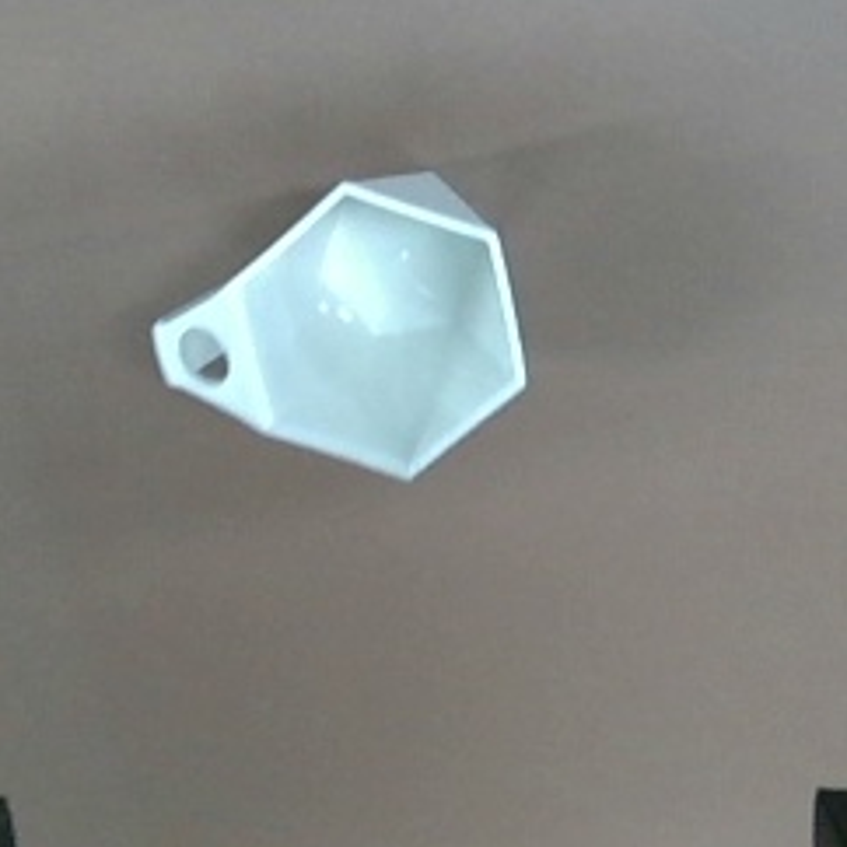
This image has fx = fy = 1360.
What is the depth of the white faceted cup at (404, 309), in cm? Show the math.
Actual size ~ 9.6 cm
Endpoints: (253, 425), (495, 240)
Apparent size = sqrt((495 - 253)**2 + (425 - 240)**2) = 305 px
Depth = focal length * actual size / apparent size = 1360 * 9.6 / 305 = 42.8 cm
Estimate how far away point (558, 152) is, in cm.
46.3
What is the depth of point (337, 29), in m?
0.453
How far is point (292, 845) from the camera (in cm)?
53.3
